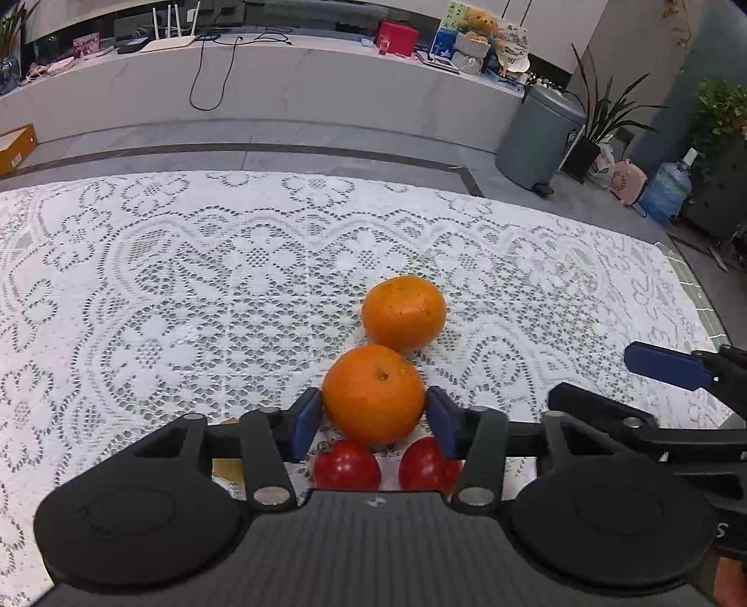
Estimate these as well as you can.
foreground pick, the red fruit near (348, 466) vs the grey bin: the red fruit
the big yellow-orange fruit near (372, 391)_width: 4.6 cm
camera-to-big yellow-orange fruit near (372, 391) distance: 14.4 cm
